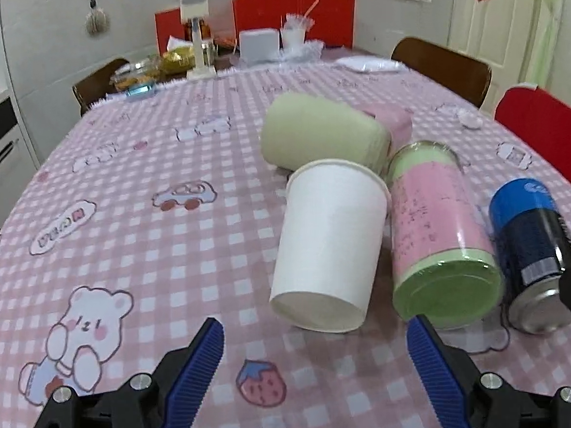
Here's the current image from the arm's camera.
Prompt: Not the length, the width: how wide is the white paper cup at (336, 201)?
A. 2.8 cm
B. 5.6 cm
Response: B.

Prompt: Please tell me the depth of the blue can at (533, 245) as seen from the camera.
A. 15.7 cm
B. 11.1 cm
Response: A.

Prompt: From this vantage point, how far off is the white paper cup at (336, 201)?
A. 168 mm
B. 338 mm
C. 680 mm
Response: A.

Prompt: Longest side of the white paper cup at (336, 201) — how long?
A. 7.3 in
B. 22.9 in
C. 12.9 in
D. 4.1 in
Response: D.

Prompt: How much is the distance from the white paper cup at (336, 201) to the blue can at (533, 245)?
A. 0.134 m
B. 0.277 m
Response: A.

